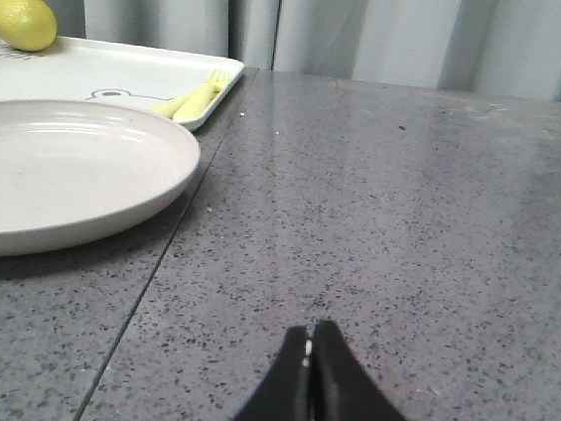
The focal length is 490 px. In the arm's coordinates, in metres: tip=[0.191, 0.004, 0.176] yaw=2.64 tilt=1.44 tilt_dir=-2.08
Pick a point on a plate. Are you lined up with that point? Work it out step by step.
Plate: pixel (64, 169)
Going straight down, the gripper lands: below the picture
Offset right in the picture ≈ -0.165 m
Offset up in the picture ≈ 0.220 m
Picture right, in the arm's axes = (cos(yaw), sin(yaw)) = (cos(2.64), sin(2.64)) = (-0.877, 0.481)
Picture up, in the arm's axes = (-sin(yaw), cos(yaw)) = (-0.481, -0.877)
Move = offset right * picture right + offset up * picture up = -0.165 * (-0.877, 0.481) + 0.220 * (-0.481, -0.877) = (0.039, -0.272) m
Goal = tip + move = (0.191, 0.004) + (0.039, -0.272) = (0.230, -0.268) m
Length of the move = sqrt(0.039^2 + (-0.272)^2) = 0.275 m
Lined up (within 0.02 m)? 0.275 >= 0.02, so no
